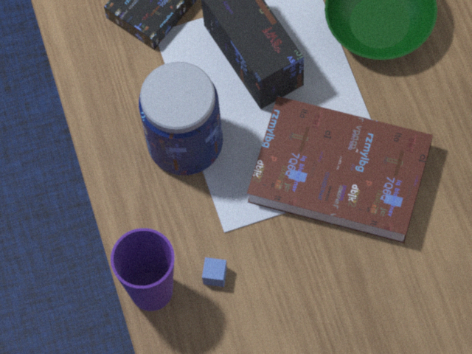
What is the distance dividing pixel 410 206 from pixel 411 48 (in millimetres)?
199

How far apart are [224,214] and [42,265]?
2.410 ft

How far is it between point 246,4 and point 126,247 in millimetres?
328

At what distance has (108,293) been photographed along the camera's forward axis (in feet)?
8.248

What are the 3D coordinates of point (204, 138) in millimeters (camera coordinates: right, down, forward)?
(-35, -43, 1806)

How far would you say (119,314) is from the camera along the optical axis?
8.203 feet

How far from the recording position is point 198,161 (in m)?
1.852

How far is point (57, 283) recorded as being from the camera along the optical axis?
8.278 feet

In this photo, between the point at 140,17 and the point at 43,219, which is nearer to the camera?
the point at 140,17

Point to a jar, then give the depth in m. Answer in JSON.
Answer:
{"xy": [181, 118], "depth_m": 1.770}

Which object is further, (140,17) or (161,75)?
(140,17)

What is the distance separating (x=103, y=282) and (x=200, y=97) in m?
0.801

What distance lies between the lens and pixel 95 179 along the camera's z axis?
1892mm

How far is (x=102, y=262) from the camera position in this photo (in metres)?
2.534

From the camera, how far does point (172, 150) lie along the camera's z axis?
181.6 centimetres

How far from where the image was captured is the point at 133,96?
6.334 feet

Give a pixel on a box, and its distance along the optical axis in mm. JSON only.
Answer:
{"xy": [255, 47], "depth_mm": 1860}

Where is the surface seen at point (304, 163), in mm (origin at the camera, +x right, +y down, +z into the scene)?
(79, -16, 1855)

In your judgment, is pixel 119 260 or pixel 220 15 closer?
pixel 119 260
